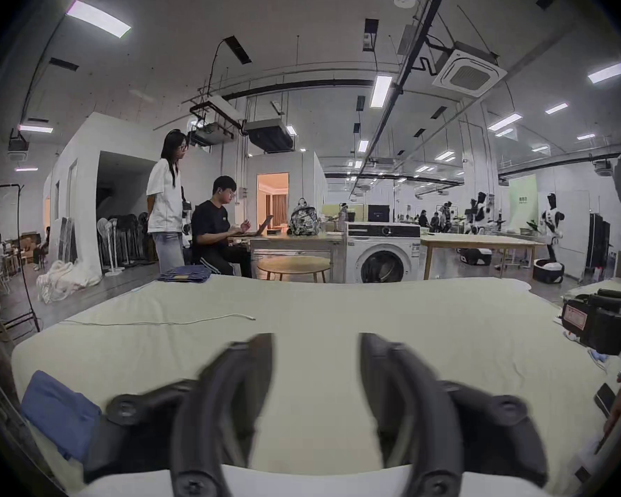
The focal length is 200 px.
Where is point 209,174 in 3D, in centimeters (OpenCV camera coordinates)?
(-319.8, -232.2, 553.9)

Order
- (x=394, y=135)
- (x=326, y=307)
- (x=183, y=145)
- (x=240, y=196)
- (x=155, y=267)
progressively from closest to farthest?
(x=326, y=307) < (x=183, y=145) < (x=155, y=267) < (x=240, y=196) < (x=394, y=135)

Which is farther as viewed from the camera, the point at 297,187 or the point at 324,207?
the point at 324,207

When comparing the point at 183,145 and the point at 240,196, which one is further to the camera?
the point at 240,196

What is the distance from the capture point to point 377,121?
22.495 ft

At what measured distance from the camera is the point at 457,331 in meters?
0.475

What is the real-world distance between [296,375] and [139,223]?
513.6 cm

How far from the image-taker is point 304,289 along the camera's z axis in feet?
2.969

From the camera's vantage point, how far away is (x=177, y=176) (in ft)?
4.573

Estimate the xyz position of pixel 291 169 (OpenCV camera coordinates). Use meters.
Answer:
(-0.628, -2.600, 6.238)

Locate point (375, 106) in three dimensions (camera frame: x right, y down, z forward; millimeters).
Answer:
(1433, -3165, 3556)

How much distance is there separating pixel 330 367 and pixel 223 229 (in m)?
1.657

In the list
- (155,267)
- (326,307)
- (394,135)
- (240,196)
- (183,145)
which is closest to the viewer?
(326,307)

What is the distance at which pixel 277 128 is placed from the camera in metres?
4.719

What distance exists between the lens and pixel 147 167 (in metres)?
3.692

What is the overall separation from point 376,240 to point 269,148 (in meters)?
5.668

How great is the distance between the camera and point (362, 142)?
20.386ft

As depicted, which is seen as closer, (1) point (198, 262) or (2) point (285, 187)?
(1) point (198, 262)

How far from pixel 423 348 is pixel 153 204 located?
1823mm

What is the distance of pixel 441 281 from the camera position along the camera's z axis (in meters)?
0.924

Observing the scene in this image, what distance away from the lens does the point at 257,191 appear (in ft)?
21.383

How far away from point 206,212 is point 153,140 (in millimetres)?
3955

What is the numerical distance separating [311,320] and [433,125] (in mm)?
9538
